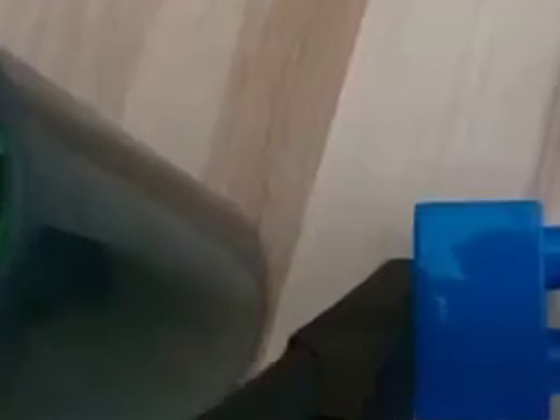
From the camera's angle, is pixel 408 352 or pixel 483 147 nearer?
pixel 408 352

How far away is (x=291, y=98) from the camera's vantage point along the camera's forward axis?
14.4 centimetres

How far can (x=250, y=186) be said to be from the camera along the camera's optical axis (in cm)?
14.4

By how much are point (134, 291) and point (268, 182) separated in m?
0.053

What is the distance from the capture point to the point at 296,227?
14.0cm

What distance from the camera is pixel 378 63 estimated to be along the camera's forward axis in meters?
0.138

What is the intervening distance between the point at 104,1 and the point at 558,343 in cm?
12.1

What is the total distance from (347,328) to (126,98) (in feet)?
0.310

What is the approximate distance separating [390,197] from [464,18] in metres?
0.039

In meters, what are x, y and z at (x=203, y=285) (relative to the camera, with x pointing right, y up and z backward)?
(-0.011, -0.011, -0.113)

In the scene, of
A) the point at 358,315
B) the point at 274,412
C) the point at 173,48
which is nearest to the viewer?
the point at 274,412

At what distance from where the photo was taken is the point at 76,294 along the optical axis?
0.083m

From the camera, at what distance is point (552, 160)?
0.406 feet

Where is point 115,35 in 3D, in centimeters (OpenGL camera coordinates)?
(-3.5, 3.8, -16.0)

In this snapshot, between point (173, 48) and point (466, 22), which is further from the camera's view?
point (173, 48)

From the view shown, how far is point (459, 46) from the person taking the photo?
0.133 m

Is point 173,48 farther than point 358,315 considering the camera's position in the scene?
Yes

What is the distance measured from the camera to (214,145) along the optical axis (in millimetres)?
148

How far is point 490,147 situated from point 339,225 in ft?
0.108

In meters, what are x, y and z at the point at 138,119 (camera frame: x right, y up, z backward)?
(-0.029, 0.019, -0.155)

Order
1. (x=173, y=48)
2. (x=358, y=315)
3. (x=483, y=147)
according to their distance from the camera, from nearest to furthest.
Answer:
(x=358, y=315) → (x=483, y=147) → (x=173, y=48)

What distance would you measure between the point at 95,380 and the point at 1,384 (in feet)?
0.057

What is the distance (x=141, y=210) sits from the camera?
0.317 ft
